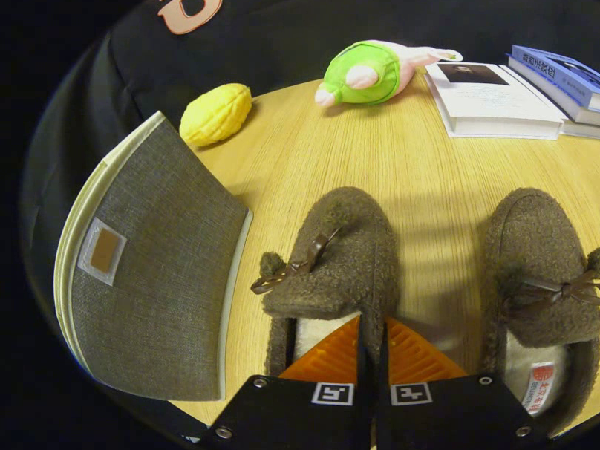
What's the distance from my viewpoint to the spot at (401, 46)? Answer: about 24.8 centimetres
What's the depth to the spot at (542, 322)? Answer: about 6.9 centimetres
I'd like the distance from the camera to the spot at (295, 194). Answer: about 29.4 centimetres
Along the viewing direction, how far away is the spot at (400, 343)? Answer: about 10.3 centimetres
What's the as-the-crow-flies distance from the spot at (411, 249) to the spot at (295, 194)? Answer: about 15.8 centimetres
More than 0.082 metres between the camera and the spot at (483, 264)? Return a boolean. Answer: true
